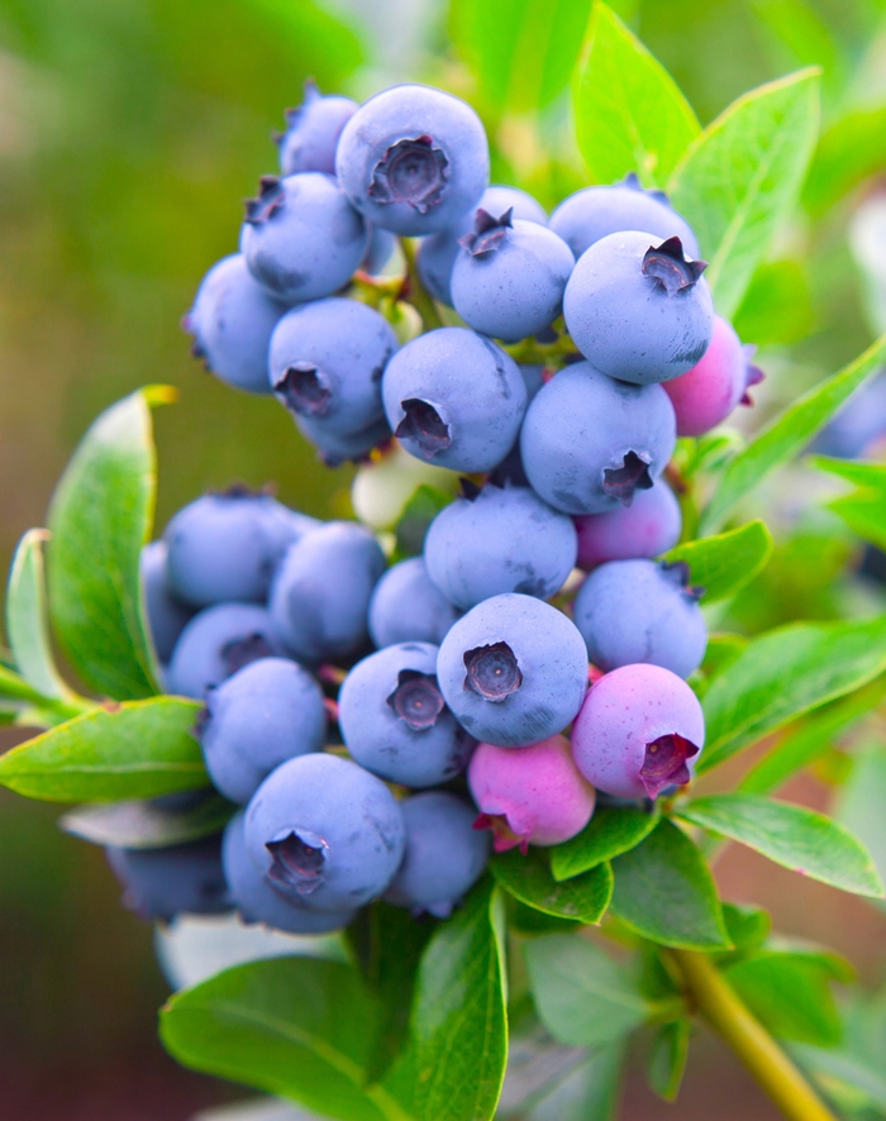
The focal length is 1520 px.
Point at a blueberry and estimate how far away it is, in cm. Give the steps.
Location: (325, 833)
Edge pixels: (261, 785), (390, 881)
Size in the image = √((390 - 261)² + (881 - 785)²) = 161 px
Actual size ≈ 1.6 cm
Depth = focal length × actual size / size in the image = 1520 × 1.6 / 161 = 15.1 cm
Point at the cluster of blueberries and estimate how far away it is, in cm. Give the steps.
Location: (496, 559)
Edge pixels: (338, 926), (471, 110)
Size in the image = √((471 - 338)² + (926 - 110)²) = 827 px
Actual size ≈ 8.3 cm
Depth = focal length × actual size / size in the image = 1520 × 8.3 / 827 = 15.3 cm
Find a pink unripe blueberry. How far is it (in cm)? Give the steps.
Location: (638, 731)
Edge pixels: (596, 786), (680, 678)
Size in the image = √((680 - 596)² + (786 - 678)²) = 137 px
Actual size ≈ 1.3 cm
Depth = focal length × actual size / size in the image = 1520 × 1.3 / 137 = 14.4 cm
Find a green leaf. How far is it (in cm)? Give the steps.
Location: (105, 551)
Edge pixels: (98, 692), (118, 401)
Size in the image = √((118 - 98)² + (692 - 401)²) = 292 px
Actual size ≈ 3.6 cm
Depth = focal length × actual size / size in the image = 1520 × 3.6 / 292 = 18.7 cm
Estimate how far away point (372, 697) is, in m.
0.15
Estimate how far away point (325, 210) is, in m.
0.15
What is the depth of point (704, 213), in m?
0.18
